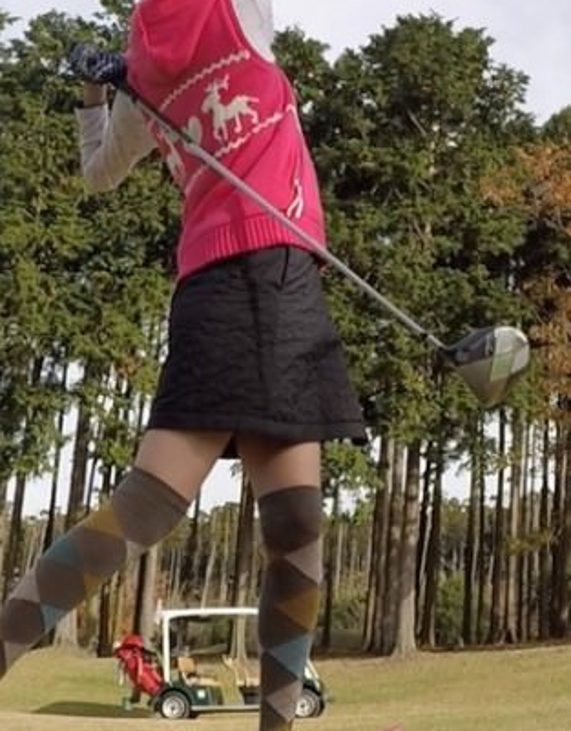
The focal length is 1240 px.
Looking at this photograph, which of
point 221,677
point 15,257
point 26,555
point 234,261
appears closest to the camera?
point 234,261

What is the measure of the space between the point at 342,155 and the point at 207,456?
25528mm

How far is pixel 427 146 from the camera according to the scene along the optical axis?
2776 cm

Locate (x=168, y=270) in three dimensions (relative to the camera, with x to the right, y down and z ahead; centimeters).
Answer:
(-255, -207, 2692)

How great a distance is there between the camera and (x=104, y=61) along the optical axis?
2703mm

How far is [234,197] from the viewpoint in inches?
97.4

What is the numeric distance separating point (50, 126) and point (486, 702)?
15.9 metres

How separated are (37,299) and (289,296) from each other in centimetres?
2437

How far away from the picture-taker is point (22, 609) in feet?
7.85

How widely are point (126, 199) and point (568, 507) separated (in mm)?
13802

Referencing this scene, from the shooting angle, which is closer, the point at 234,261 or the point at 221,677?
the point at 234,261

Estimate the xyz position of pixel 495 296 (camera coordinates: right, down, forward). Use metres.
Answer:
(4.51, -1.50, 26.85)

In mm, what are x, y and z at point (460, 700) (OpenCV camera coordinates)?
(2788, 5351, 20031)

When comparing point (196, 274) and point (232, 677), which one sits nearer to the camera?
point (196, 274)

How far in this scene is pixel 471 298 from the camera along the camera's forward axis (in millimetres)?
26404

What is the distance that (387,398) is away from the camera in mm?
25505

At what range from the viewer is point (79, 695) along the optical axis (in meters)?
21.9

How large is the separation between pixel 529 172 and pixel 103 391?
10.0 meters

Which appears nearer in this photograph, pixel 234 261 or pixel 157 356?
pixel 234 261

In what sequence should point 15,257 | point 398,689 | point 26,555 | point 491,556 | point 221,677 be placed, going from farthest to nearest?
point 26,555, point 491,556, point 15,257, point 398,689, point 221,677

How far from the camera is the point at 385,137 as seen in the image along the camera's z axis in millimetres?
27935

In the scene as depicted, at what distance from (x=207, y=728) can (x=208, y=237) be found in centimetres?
1281

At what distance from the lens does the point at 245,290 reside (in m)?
2.39
